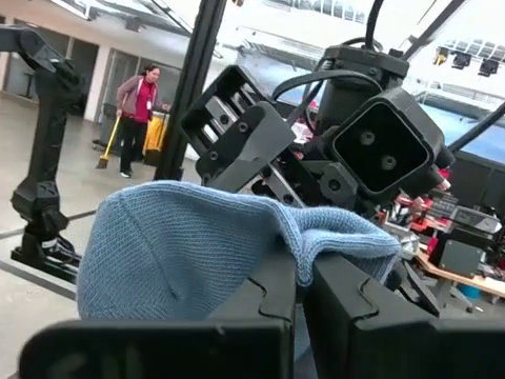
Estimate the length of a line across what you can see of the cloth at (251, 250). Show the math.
True span ≈ 9.9 cm
Opposite edges: (86, 250), (399, 250)
Span in pixels = 399 - 86 = 313 px
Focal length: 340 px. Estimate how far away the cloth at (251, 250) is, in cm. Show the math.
Distance from the camera = focal length · true span / span in pixels = 340 · 9.9 / 313 = 10.8 cm
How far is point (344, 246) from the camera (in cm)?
9.2
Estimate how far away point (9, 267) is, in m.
2.421
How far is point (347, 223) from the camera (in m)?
0.103
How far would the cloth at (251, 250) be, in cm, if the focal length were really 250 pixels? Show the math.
Distance from the camera = focal length · true span / span in pixels = 250 · 9.9 / 313 = 7.9 cm
